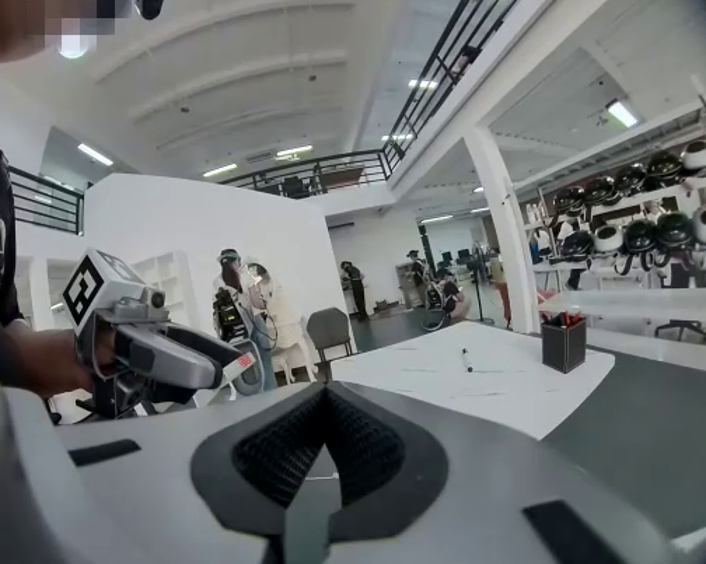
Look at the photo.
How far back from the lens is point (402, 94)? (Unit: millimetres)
About 4919 mm
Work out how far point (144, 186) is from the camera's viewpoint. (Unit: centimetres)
About 204.1 cm
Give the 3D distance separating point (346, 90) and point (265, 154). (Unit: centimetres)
About 339.8 cm
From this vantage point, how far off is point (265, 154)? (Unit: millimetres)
About 6214 mm
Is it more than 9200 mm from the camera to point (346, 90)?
No
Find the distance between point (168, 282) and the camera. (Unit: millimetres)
About 2043 mm
